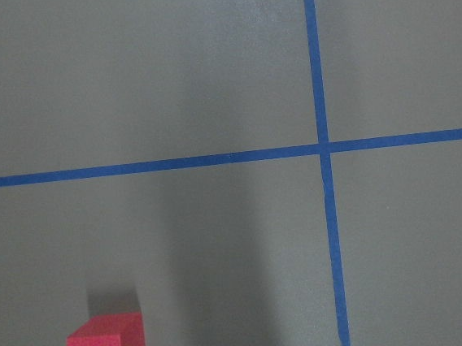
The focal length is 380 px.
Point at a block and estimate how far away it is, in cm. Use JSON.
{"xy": [120, 329], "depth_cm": 33.6}
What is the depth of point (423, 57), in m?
0.361
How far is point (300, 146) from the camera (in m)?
0.368
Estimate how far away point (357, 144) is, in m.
0.364
